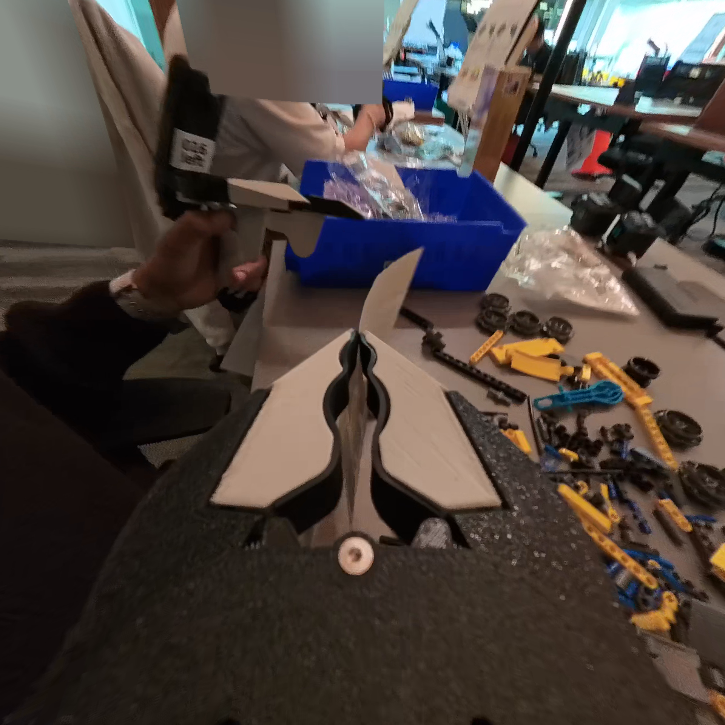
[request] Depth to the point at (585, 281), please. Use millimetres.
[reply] It's roughly 443 millimetres from the lens.
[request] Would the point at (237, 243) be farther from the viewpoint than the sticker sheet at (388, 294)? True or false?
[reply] true
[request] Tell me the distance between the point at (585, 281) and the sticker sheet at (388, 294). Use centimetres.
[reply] The distance is about 41.0 centimetres.
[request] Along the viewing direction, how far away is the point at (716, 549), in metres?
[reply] It's roughly 0.227 metres from the lens.
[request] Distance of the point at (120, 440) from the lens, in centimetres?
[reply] Estimated at 32.9 centimetres.
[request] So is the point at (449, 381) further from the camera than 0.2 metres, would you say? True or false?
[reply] true
